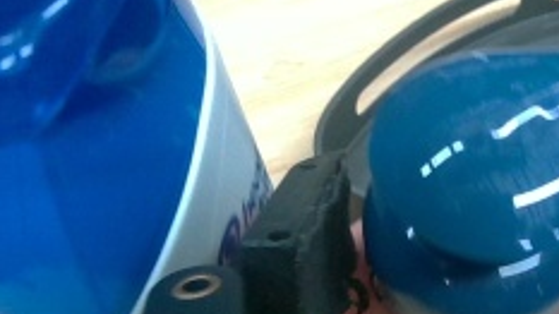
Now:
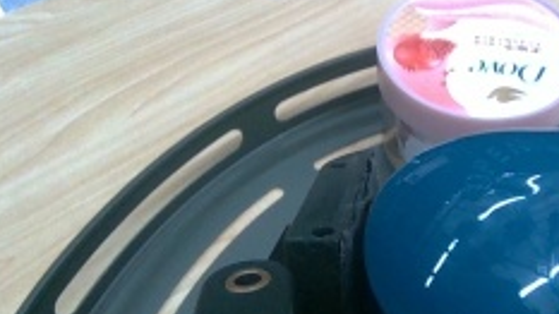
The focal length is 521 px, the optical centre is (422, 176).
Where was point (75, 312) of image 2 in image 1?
[366, 110]
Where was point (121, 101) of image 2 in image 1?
out of view
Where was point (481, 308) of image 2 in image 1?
moved
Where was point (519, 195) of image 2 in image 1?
moved
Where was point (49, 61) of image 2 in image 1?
out of view
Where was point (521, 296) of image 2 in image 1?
moved
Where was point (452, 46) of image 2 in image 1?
out of view
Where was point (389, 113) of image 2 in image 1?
out of view
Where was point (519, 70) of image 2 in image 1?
out of view
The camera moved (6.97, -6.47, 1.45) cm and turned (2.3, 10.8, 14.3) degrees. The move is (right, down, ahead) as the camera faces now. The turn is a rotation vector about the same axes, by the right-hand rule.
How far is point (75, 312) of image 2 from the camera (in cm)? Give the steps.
In image 1: (366, 110)
Lens distortion: small
With the camera's turn undone = (366, 110) rotated by (-2.3, -10.8, -14.3) degrees = (252, 158)
Parallax in x = 252 − 75 = 177 px
Pixels from centre = 252 − 422 = -170 px
Depth = (focal length × move right − pixels from centre × move ahead) / parallax = (521 × 6.97 − (-170) × 1.45) / 177 = (3631.37 − (-246.5)) / 177 = 3877.87 / 177 = 21.9 cm
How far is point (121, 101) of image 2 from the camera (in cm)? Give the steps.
In image 1: out of view, so can't triangulate
Estimated depth ≈ 30.7 cm
